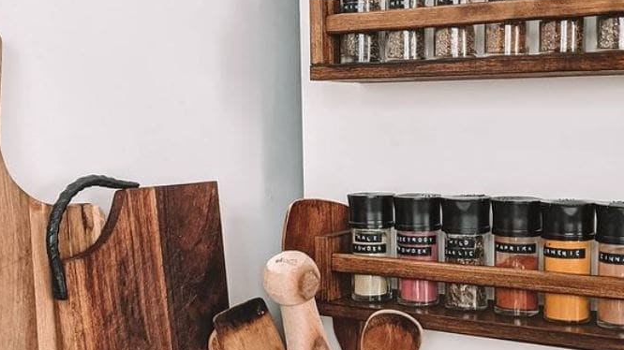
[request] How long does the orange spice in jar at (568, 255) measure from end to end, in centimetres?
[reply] 10.5 centimetres
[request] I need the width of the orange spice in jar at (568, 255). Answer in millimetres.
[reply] 40 millimetres
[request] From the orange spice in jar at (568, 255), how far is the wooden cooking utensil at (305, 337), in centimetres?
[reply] 25.1 centimetres
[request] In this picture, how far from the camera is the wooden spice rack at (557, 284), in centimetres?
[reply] 121.3 centimetres
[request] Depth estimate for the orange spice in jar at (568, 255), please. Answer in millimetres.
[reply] 1222 millimetres
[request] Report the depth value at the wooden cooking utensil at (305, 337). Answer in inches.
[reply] 51.5 inches
